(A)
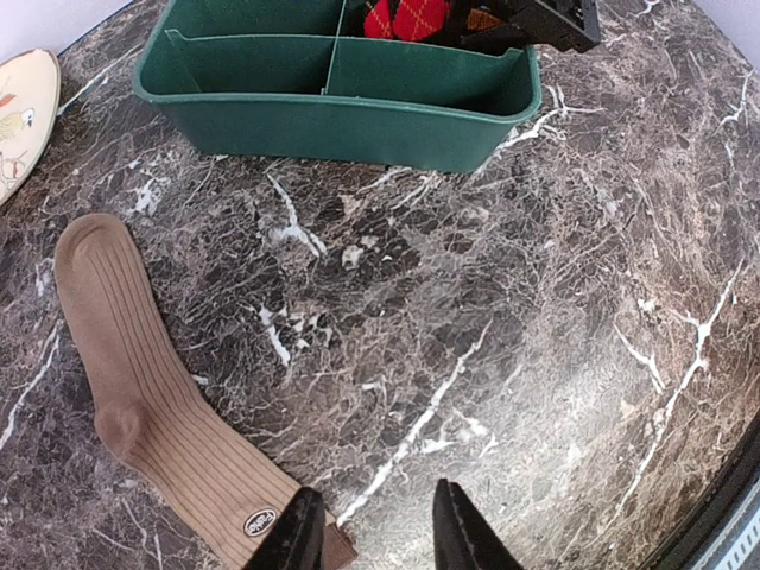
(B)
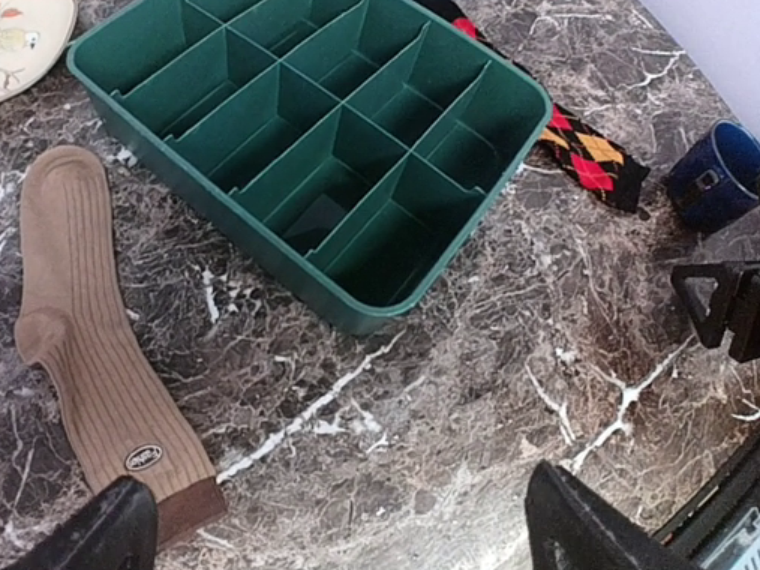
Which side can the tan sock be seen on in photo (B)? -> left
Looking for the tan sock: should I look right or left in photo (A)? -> left
